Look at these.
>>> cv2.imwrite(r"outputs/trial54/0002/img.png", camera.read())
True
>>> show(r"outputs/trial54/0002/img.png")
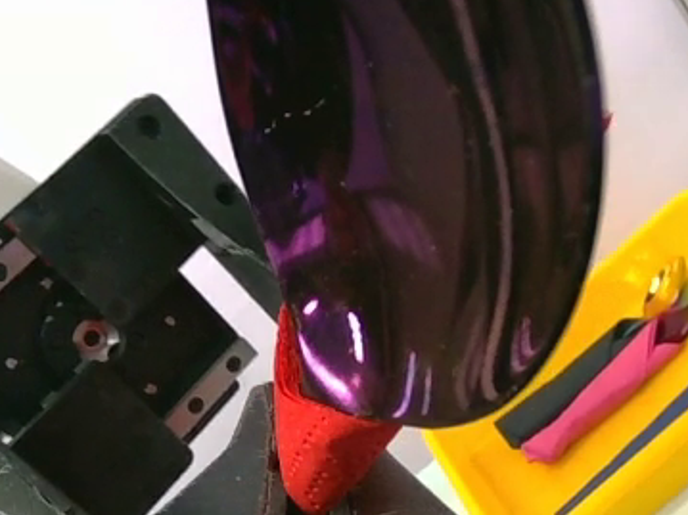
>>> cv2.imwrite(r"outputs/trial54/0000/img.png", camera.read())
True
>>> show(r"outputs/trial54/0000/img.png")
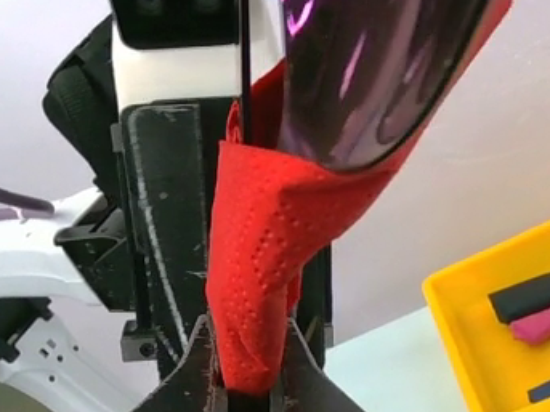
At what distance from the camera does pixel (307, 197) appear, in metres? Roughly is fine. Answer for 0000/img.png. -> Approximately 0.08 meters.
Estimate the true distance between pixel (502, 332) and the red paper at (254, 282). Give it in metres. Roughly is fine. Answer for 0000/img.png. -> Approximately 0.67 meters.
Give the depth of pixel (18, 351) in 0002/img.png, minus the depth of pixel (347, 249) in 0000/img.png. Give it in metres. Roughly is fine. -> -0.59 meters.
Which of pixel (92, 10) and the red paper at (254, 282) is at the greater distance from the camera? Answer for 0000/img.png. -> Pixel (92, 10).
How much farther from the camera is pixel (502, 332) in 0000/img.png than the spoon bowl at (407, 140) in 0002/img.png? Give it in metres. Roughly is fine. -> 0.63 meters.
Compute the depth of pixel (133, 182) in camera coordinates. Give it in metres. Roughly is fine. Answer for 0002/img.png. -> Approximately 0.25 meters.
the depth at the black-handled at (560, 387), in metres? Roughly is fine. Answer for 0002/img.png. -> Approximately 0.75 meters.
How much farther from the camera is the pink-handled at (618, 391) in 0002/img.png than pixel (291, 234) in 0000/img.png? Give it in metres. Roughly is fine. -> 0.61 meters.
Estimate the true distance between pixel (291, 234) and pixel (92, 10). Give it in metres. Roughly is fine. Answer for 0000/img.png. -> Approximately 0.67 meters.
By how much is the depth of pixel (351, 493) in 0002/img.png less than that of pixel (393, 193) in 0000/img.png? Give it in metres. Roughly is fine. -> 0.70 meters.
